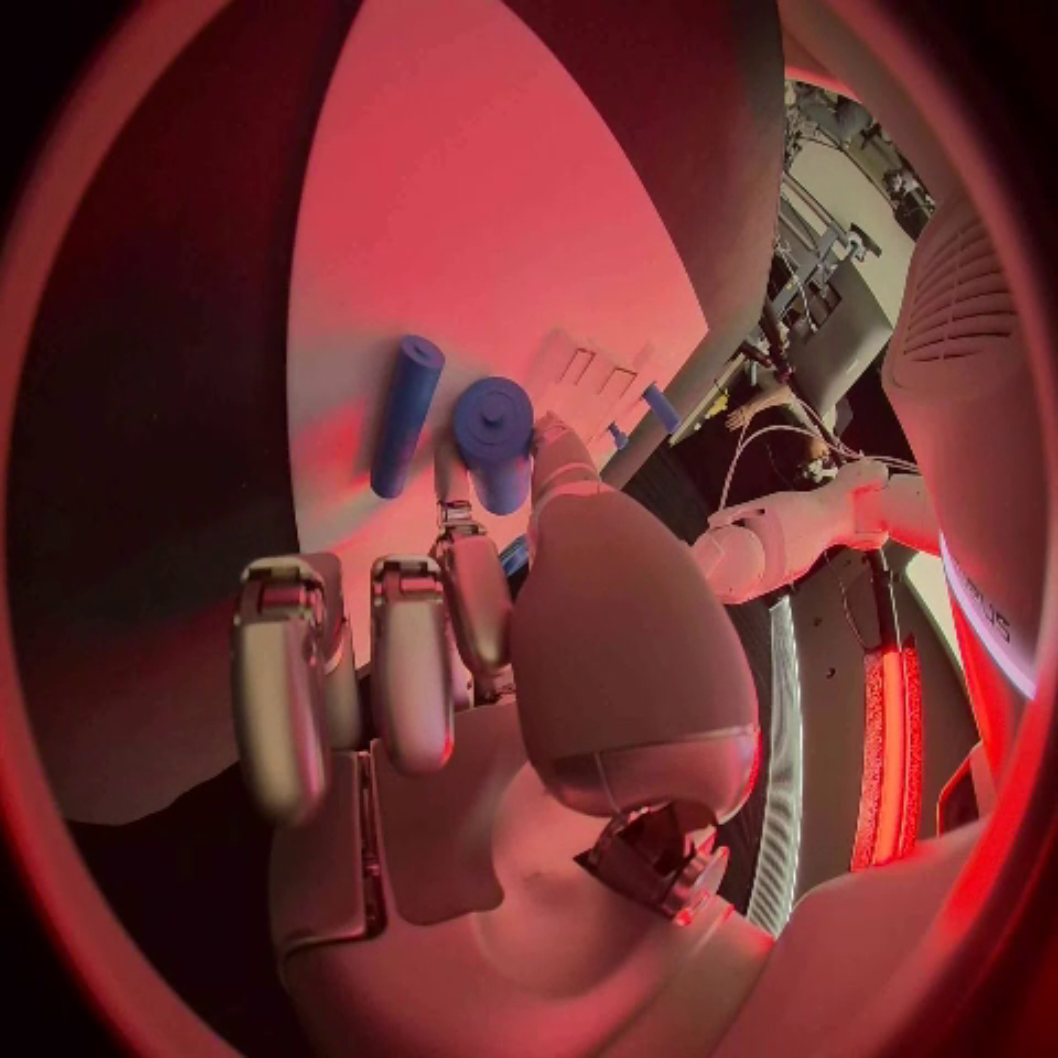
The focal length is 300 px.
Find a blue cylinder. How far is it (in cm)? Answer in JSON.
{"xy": [404, 411], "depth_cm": 8.4}
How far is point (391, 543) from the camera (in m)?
0.161
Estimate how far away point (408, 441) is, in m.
0.093
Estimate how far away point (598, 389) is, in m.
0.156
